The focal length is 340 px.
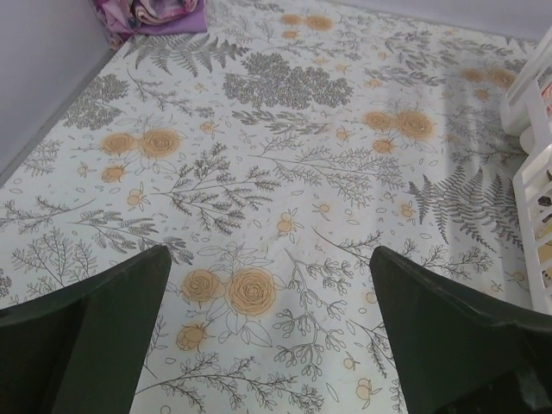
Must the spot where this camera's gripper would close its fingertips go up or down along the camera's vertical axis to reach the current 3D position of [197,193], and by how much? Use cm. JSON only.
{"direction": "up", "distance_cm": 3.5}

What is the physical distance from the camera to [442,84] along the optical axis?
0.424 metres

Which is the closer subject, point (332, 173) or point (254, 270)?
point (254, 270)

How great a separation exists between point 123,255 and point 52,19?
0.298 m

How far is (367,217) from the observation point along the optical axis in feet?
1.015

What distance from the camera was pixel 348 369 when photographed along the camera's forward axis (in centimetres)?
23.9

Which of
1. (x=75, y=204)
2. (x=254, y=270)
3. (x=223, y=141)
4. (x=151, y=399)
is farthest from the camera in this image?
(x=223, y=141)

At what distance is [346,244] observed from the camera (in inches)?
11.52

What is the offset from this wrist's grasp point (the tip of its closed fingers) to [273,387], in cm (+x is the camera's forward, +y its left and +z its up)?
(8.0, -0.1, -10.3)

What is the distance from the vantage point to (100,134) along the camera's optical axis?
341 millimetres

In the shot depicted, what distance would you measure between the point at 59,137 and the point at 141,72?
0.411 feet

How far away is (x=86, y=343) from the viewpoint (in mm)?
86

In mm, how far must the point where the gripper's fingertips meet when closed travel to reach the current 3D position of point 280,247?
139

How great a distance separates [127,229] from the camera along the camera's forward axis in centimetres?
28.6

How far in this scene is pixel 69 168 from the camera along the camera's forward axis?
31.6 centimetres

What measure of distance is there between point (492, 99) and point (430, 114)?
9.4 cm

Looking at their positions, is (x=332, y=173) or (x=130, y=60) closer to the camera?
(x=332, y=173)

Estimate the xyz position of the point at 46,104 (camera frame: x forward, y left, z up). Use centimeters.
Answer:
(37.0, 25.9, 12.0)

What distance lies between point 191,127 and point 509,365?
1.126 feet

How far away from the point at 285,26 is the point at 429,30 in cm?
21.3

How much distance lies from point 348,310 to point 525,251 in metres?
0.160

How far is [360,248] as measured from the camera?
11.48 inches

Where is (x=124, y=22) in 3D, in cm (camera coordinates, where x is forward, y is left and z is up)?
(41.9, 19.4, 23.9)

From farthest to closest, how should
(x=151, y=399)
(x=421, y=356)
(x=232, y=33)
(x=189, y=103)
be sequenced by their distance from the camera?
(x=232, y=33) → (x=189, y=103) → (x=151, y=399) → (x=421, y=356)

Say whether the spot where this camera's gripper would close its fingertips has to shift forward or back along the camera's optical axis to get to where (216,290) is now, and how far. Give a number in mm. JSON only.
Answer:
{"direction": "forward", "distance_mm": 114}

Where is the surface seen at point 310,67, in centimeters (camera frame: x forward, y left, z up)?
(42.4, -4.0, 18.3)

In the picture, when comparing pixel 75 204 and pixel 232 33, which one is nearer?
pixel 75 204
